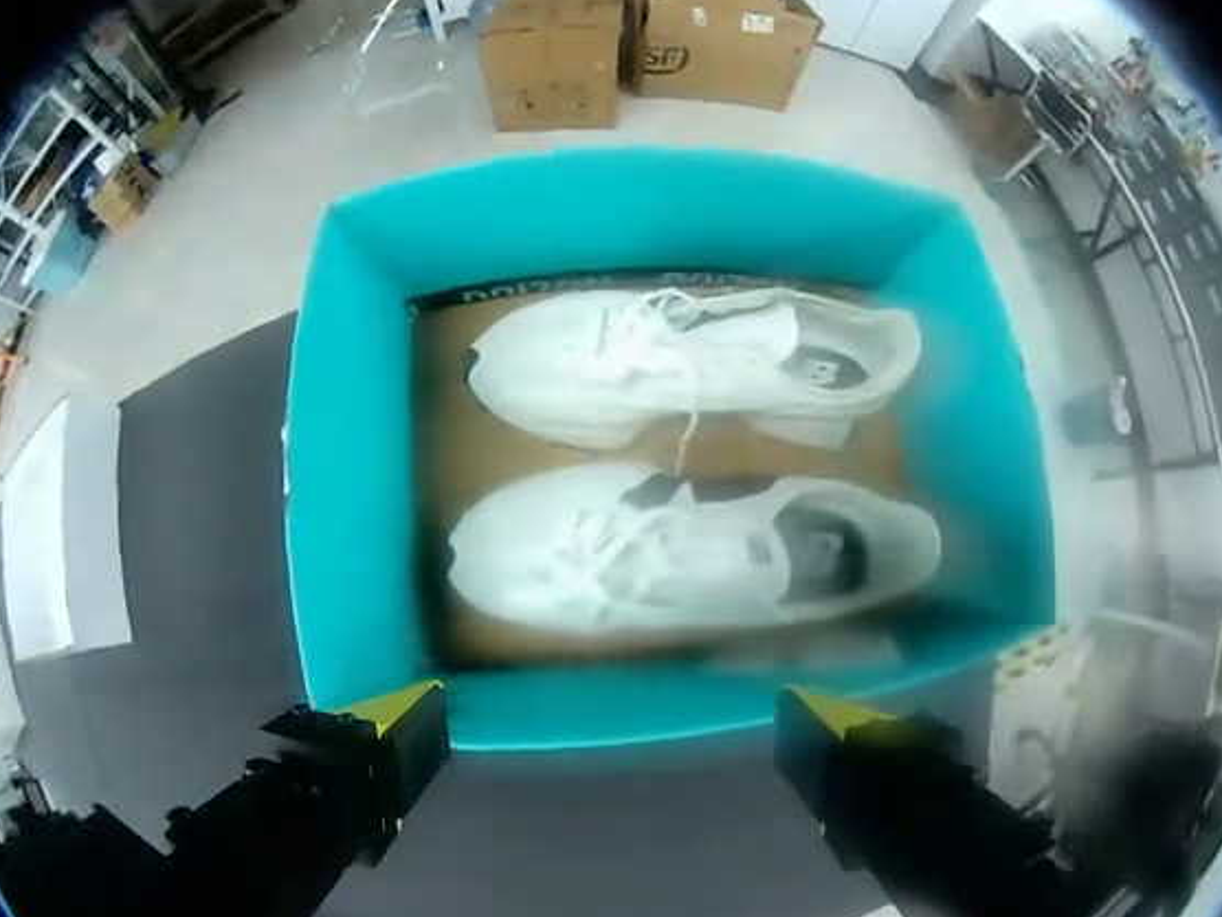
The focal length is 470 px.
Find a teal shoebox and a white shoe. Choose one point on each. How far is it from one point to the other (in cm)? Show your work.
Teal shoebox: pixel (592, 210), depth ≈ 23.4 cm
White shoe: pixel (592, 546), depth ≈ 23.7 cm
Gap in the image plane ≈ 20.0 cm
Depth gap = 23.7 - 23.4 = 0.3 cm
Distance = sqrt(gap in the image plane^2 + depth gap^2) = sqrt(20.0^2 + 0.3^2) = 20.0 cm
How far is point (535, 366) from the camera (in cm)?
26.4
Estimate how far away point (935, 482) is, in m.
0.296
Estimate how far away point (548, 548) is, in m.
0.242
